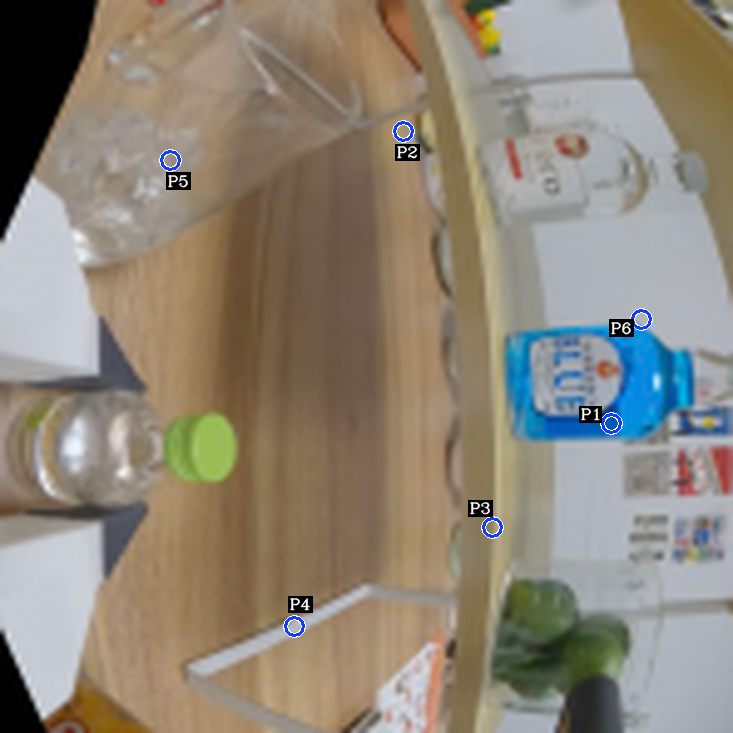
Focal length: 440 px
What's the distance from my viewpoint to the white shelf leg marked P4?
251 mm
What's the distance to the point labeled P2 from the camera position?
564 mm
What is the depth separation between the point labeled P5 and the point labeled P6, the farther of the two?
1538 mm
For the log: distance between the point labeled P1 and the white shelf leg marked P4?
240 mm
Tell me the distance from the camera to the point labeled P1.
121 mm
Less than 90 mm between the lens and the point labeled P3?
no
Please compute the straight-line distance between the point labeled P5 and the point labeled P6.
2004 mm
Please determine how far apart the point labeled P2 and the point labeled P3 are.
596 mm
